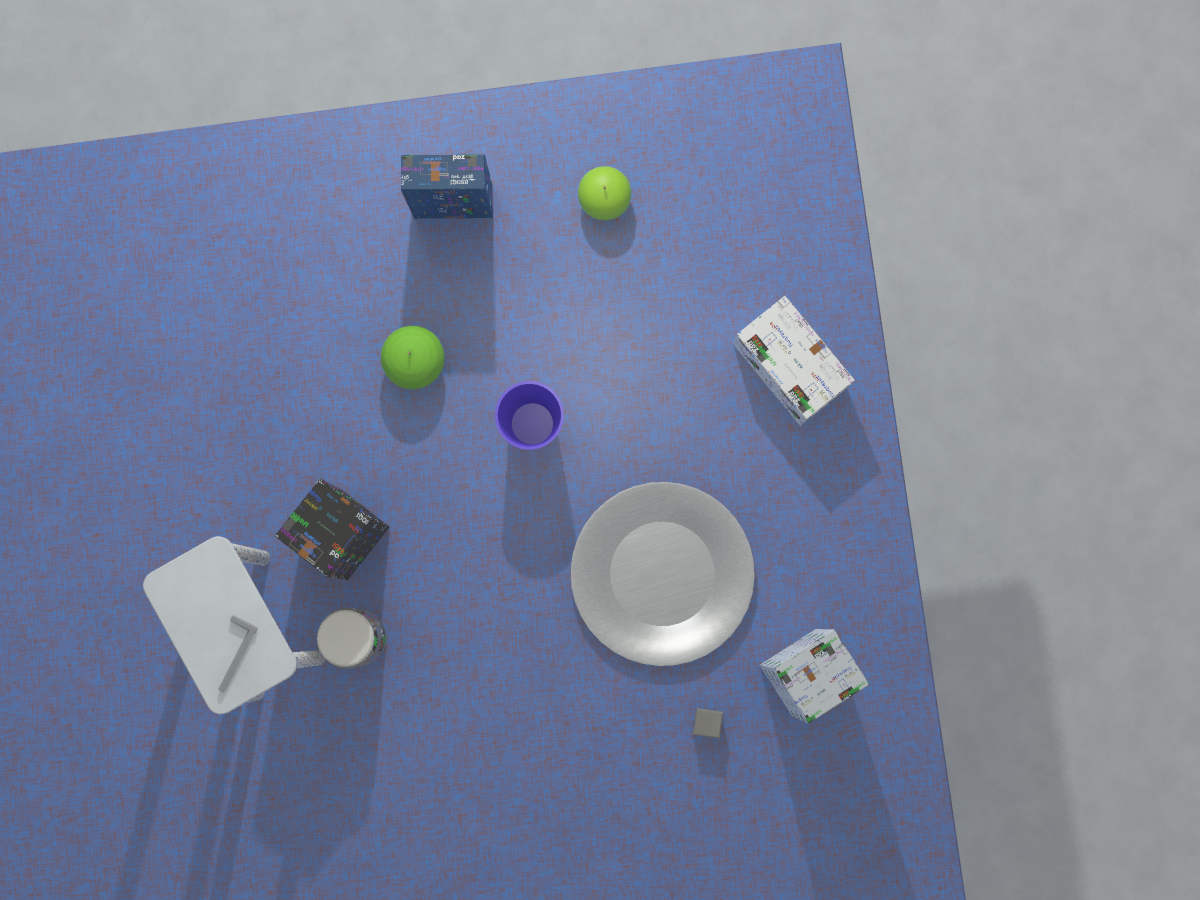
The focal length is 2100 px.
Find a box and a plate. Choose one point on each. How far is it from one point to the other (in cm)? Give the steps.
Box: pixel (792, 360), depth ≈ 235.2 cm
Plate: pixel (662, 573), depth ≈ 240.6 cm
Gap in the image plane ≈ 28.1 cm
Depth gap = 240.6 - 235.2 = 5.4 cm
Total distance = √(gap in the image plane² + depth gap²) = √(28.1² + 5.4²) = 28.6 cm
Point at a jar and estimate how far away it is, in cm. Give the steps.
Location: (351, 638)
Edge pixels: (317, 638), (385, 638)
Size in the image = 385 - 317 = 68 px
Physical size ≈ 7.7 cm
Distance from the camera = focal length × physical size / size in the image = 2100 × 7.7 / 68 = 237.8 cm
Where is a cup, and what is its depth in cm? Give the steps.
Location: (529, 415)
Edge pixels: (505, 439), (553, 391)
Size in the image = √((553 - 505)² + (439 - 391)²) = 68 px
Physical size ≈ 8.1 cm
Distance from the camera = focal length × physical size / size in the image = 2100 × 8.1 / 68 = 250.1 cm
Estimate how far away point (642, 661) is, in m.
2.387
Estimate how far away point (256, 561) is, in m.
2.334
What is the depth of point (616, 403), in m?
2.427
